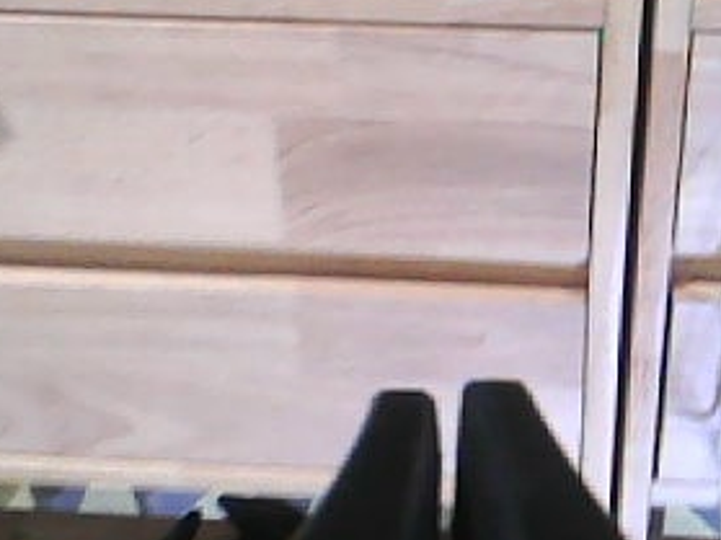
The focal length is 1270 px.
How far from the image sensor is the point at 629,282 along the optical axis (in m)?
0.692

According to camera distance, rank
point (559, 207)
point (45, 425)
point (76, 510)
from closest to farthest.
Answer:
point (559, 207) < point (45, 425) < point (76, 510)

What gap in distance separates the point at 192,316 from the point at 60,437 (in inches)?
5.30

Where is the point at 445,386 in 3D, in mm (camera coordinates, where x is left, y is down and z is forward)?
(-49, 67, 743)

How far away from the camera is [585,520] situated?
91mm

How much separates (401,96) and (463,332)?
0.492 ft

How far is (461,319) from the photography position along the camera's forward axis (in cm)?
71.5

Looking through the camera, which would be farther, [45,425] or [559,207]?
[45,425]

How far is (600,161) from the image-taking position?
64.6 centimetres

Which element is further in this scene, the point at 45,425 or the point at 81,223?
the point at 45,425

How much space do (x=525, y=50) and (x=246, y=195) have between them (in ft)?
0.569

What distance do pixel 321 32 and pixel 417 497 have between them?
0.550 metres

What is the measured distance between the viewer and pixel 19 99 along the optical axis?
2.215 ft

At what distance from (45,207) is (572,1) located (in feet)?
1.020

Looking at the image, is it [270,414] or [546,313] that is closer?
[546,313]

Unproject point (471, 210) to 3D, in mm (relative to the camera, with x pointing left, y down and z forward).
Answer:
(-59, -31, 676)

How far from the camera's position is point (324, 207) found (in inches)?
27.06

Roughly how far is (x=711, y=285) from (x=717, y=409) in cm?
8.1

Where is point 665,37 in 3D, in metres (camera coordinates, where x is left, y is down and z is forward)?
(-0.149, -0.113, 0.608)

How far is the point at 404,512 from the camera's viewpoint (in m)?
0.093

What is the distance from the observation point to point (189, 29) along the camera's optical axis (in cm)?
63.8

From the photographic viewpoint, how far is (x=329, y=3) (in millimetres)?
620

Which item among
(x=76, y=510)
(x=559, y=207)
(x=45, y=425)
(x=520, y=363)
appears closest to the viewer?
(x=559, y=207)
